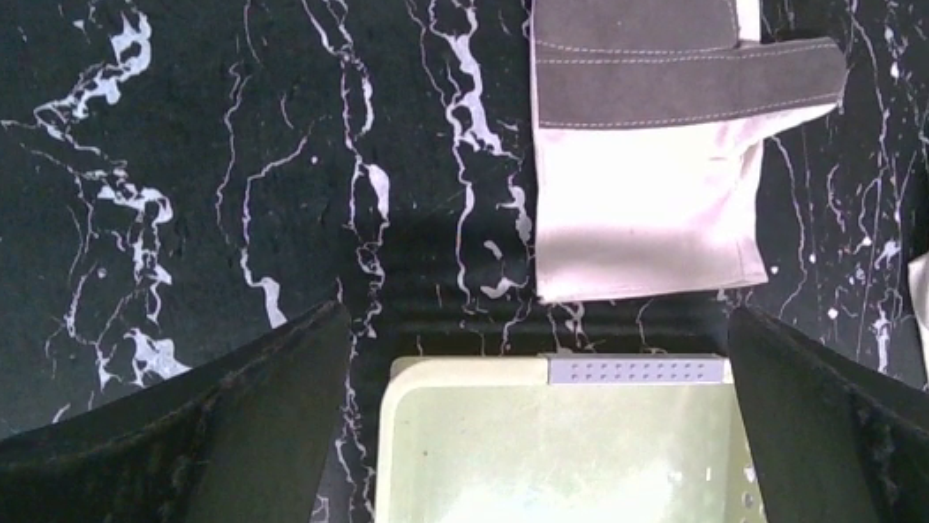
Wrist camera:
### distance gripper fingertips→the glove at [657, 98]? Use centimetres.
24.4

